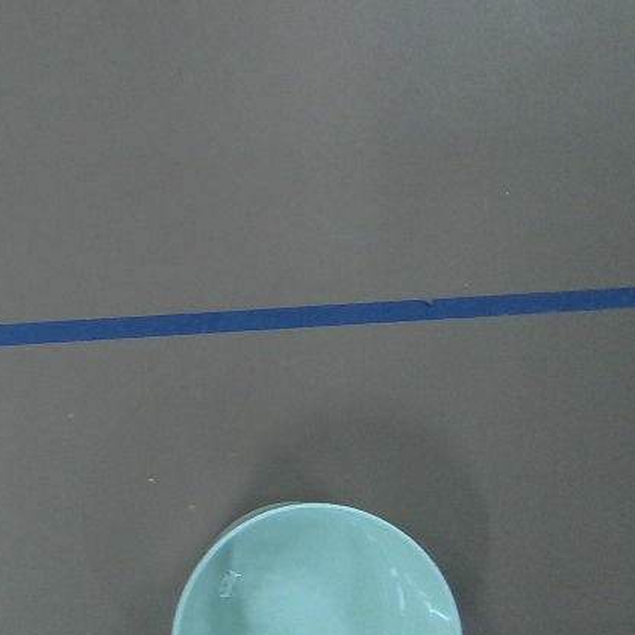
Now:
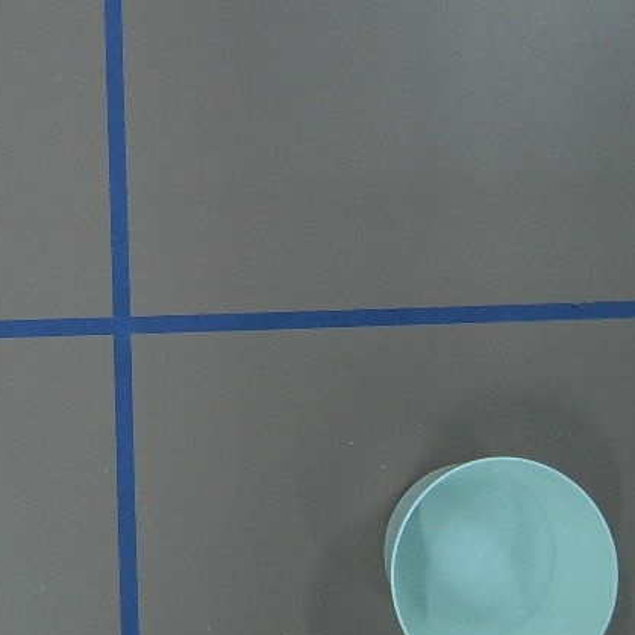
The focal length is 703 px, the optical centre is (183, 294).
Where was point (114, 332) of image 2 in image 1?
out of view
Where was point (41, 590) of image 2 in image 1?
out of view
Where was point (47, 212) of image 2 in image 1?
out of view
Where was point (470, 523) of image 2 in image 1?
[298, 574]
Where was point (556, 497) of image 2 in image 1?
[394, 545]
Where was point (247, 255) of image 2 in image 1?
[16, 251]
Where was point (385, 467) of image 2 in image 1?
[192, 508]
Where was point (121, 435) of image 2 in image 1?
out of view
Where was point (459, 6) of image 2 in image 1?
out of view
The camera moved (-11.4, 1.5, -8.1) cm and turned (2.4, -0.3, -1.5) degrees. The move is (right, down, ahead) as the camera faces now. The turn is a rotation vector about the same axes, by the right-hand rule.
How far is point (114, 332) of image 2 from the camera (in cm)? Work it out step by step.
In image 1: out of view, so can't triangulate
Estimated depth ≈ 40.6 cm
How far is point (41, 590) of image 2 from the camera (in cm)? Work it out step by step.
In image 1: out of view, so can't triangulate
Estimated depth ≈ 39.5 cm
